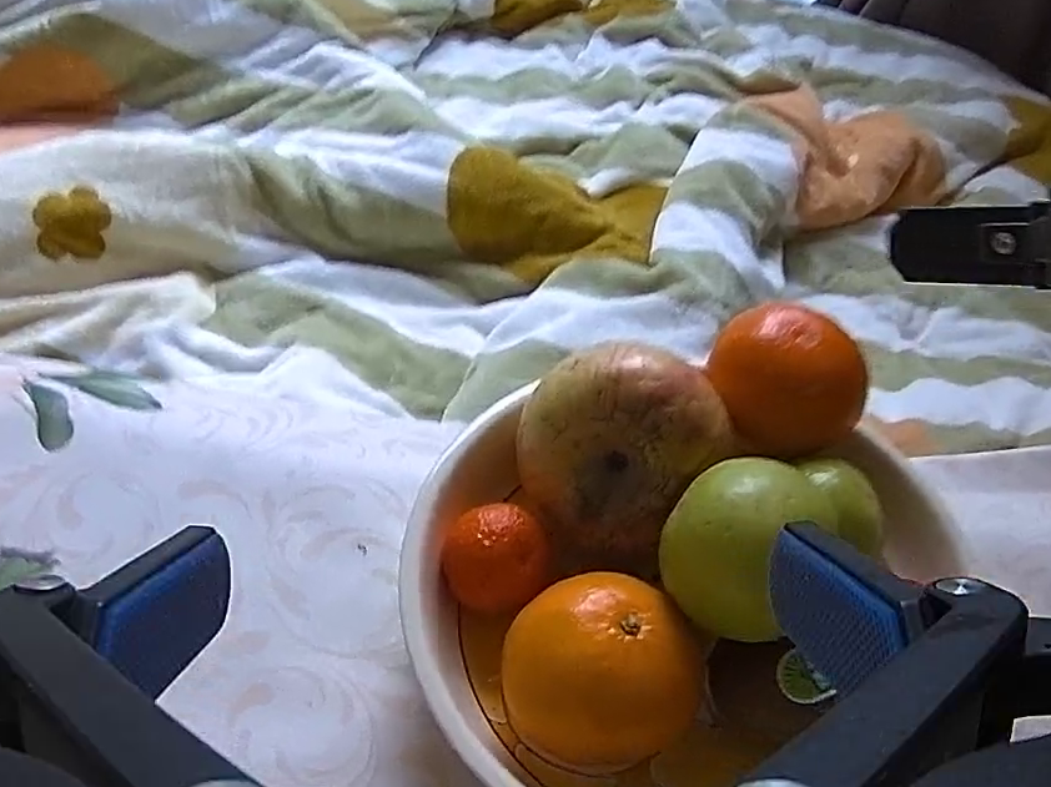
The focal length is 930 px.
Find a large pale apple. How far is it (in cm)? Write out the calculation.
Location: (619, 425)
Endpoints: (556, 547), (672, 354)
Apparent size = √((672 − 556)² + (547 − 354)²) = 225 px
Physical size ≈ 7.1 cm
Depth = focal length × physical size ÷ apparent size = 930 × 7.1 ÷ 225 = 29.3 cm
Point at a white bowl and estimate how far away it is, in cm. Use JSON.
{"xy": [481, 470], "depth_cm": 30.7}
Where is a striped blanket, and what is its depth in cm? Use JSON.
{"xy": [15, 161], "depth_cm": 67.4}
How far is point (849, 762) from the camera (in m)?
0.066
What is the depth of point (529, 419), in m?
0.294
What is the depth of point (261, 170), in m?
0.704
